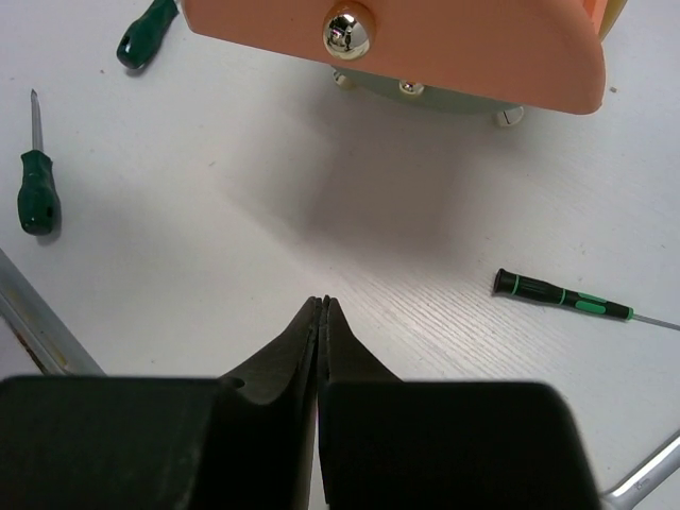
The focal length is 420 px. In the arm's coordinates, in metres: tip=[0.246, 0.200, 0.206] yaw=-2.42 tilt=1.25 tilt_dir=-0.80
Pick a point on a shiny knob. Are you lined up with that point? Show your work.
Shiny knob: pixel (347, 26)
Where the gripper would land if lowered vertically: (370, 366)
Error right in the picture ≈ 0.012 m (measured in the arm's xy plane; from this camera angle, the point appears left of the landing spot)
Error up in the picture ≈ 0.113 m
Picture right, in the arm's axes = (cos(yaw), sin(yaw)) = (cos(-2.42), sin(-2.42)) = (-0.751, -0.661)
Picture up, in the arm's axes = (-sin(yaw), cos(yaw)) = (0.661, -0.751)
Move = error right × picture right + error up × picture up = 0.012 × (-0.751, -0.661) + 0.113 × (0.661, -0.751) = (0.066, -0.093) m
Goal = tip + move = (0.246, 0.200) + (0.066, -0.093) = (0.312, 0.107) m
Length of the move = √(0.066² + (-0.093)²) = 0.114 m
Lined up (within 0.02 m)? 0.114 ≥ 0.02, so no
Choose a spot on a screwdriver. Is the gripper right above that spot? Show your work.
Screwdriver: pixel (511, 284)
Where the gripper would land if lowered vertically: (370, 366)
Error right in the picture ≈ 0.112 m
Error up in the picture ≈ 0.059 m
Picture right, in the arm's axes = (cos(yaw), sin(yaw)) = (cos(-2.42), sin(-2.42)) = (-0.751, -0.661)
Picture up, in the arm's axes = (-sin(yaw), cos(yaw)) = (0.661, -0.751)
Move = error right × picture right + error up × picture up = 0.112 × (-0.751, -0.661) + 0.059 × (0.661, -0.751) = (-0.045, -0.118) m
Goal = tip + move = (0.246, 0.200) + (-0.045, -0.118) = (0.201, 0.082) m
Length of the move = √((-0.045)² + (-0.118)²) = 0.126 m
Lined up (within 0.02 m)? 0.126 ≥ 0.02, so no
